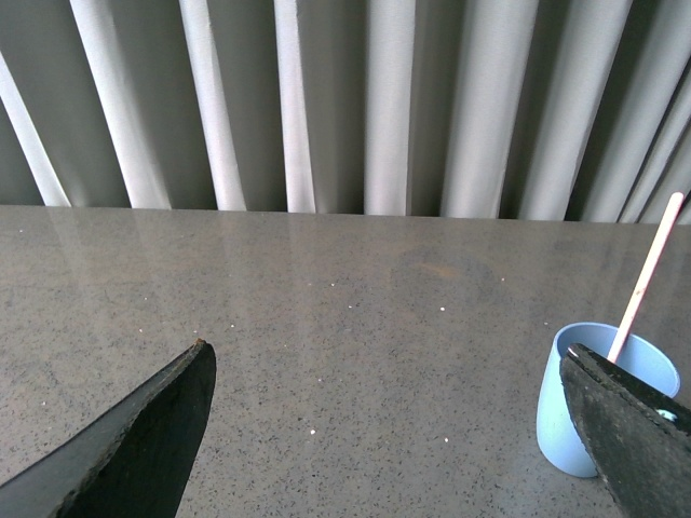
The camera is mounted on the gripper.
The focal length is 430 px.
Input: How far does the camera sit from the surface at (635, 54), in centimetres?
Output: 58.4 cm
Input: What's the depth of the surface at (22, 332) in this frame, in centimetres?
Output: 47.0 cm
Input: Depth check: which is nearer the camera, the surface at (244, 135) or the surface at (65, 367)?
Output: the surface at (65, 367)
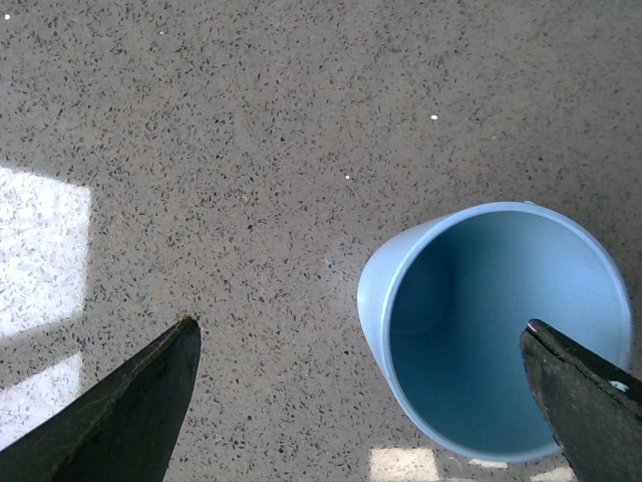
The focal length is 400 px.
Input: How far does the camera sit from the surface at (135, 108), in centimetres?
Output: 21.1 cm
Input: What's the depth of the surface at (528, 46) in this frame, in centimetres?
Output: 23.0 cm
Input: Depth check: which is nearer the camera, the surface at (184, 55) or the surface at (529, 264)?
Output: the surface at (529, 264)
